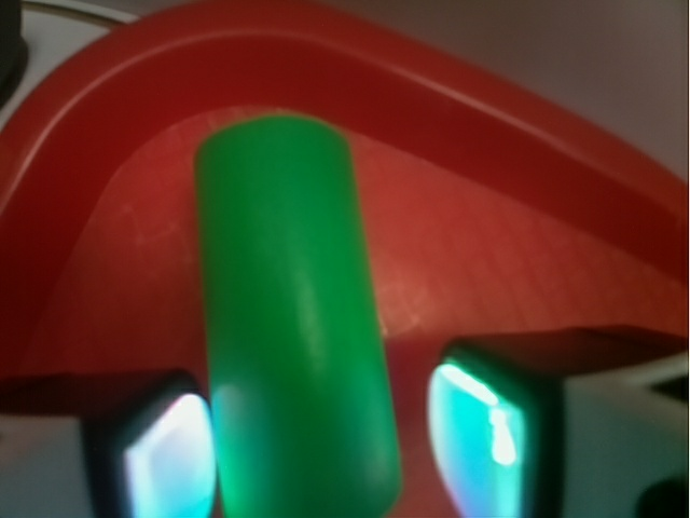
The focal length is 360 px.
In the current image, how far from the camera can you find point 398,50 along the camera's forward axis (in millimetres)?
68

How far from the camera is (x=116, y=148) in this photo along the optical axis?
7.0 cm

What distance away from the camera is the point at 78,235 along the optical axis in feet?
0.227

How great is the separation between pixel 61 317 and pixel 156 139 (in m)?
0.041

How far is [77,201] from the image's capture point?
6.7 cm

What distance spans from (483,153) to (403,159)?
0.018m

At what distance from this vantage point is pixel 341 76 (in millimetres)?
71

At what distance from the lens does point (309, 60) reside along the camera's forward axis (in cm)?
6.9

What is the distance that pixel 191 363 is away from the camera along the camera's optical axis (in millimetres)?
70

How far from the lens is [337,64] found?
0.226 ft

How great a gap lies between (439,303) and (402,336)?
0.037 feet

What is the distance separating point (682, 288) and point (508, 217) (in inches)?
2.30

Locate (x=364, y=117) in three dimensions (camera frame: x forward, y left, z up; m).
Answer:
(0.077, -0.008, 0.032)

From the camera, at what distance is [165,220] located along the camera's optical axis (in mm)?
73

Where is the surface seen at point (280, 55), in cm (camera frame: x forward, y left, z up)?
(6.9, 0.9, 4.1)

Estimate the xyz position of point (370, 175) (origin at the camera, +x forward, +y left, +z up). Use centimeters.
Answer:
(8.1, -1.0, 2.0)

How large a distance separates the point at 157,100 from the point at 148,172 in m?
0.015
